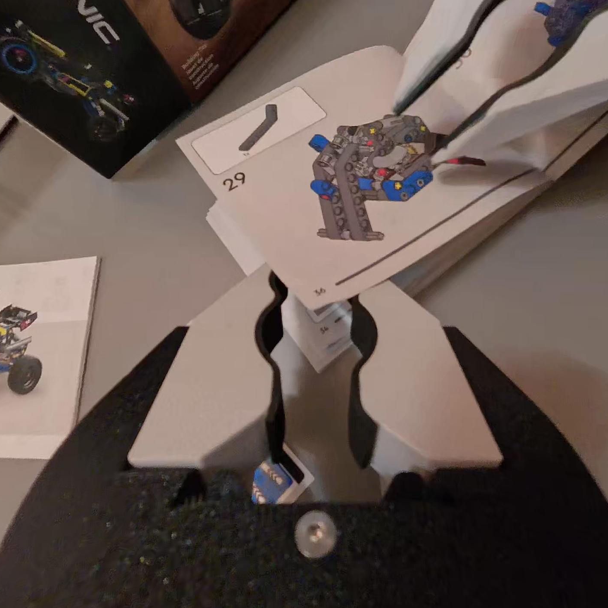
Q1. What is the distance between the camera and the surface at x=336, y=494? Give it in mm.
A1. 144 millimetres

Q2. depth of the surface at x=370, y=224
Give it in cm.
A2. 12.2 centimetres

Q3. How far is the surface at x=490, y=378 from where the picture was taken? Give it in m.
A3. 0.079 metres

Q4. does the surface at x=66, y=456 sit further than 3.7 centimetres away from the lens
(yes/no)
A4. yes

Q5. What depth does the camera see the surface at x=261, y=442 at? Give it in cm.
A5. 7.1 centimetres

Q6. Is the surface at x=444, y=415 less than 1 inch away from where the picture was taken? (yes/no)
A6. no

